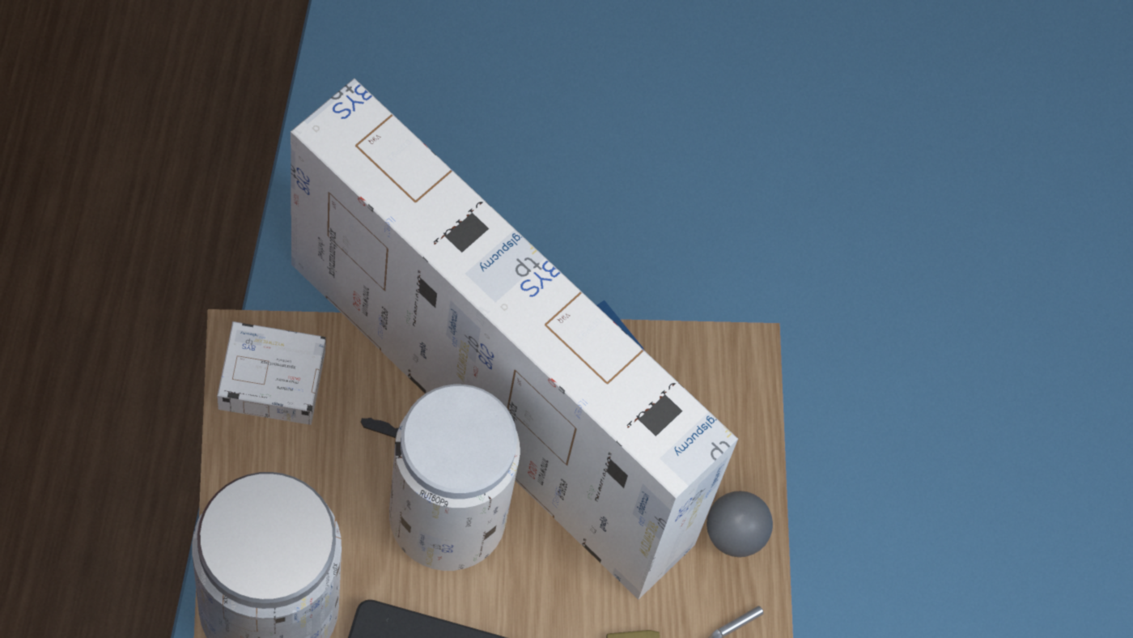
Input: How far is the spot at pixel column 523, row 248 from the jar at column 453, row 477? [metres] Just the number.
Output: 0.14
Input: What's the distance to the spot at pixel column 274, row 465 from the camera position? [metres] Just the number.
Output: 1.85
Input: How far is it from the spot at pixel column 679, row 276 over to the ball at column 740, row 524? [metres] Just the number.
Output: 0.20
